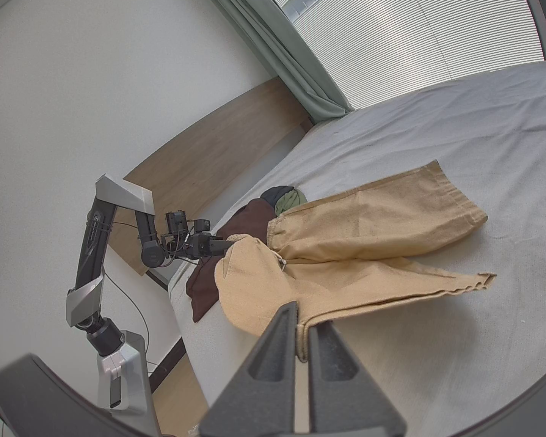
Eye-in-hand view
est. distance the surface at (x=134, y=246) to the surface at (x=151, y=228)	543 millimetres
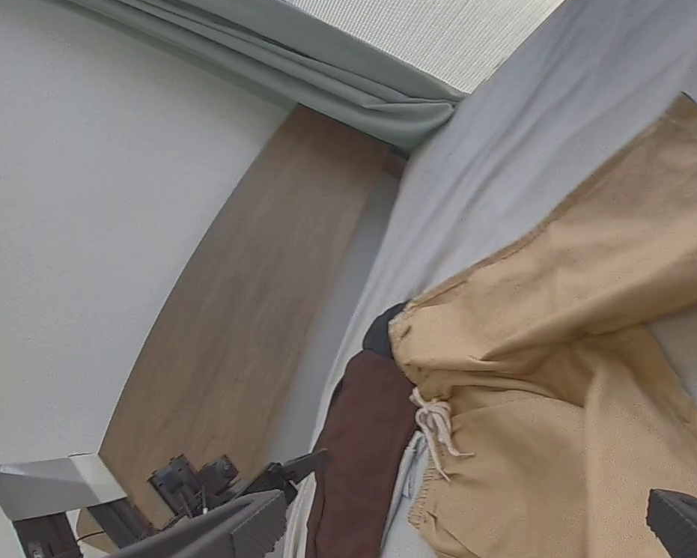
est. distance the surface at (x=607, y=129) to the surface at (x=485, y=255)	238 millimetres
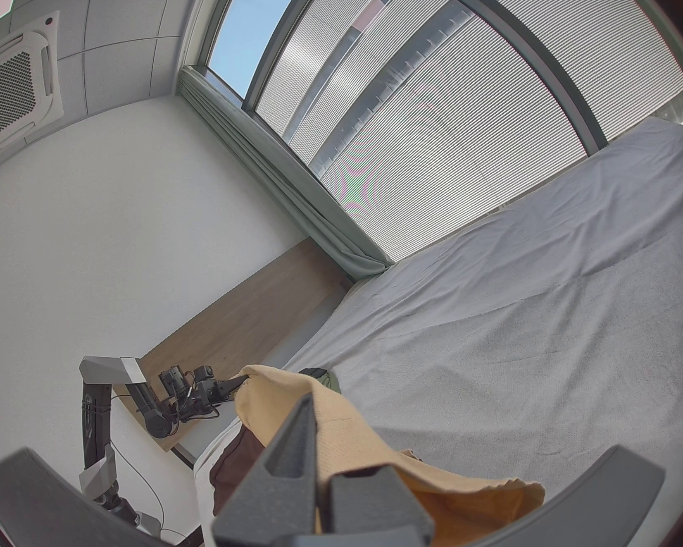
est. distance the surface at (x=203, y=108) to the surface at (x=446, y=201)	1923 millimetres
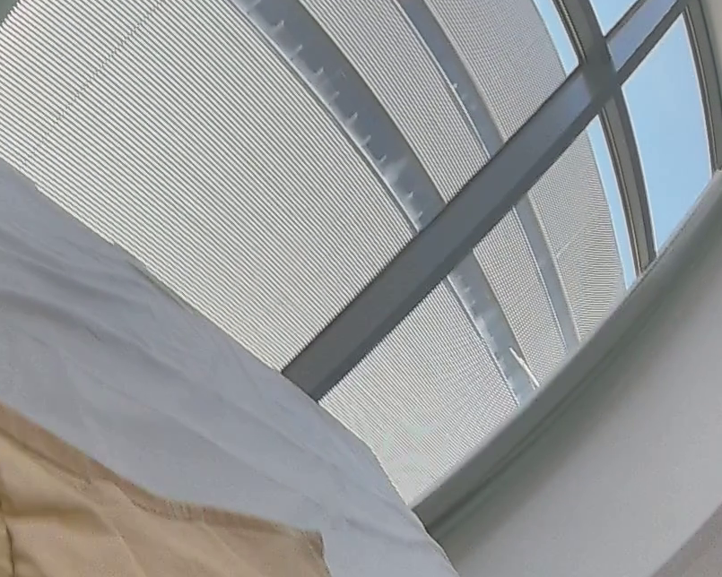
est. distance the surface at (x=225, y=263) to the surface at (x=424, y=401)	970 millimetres
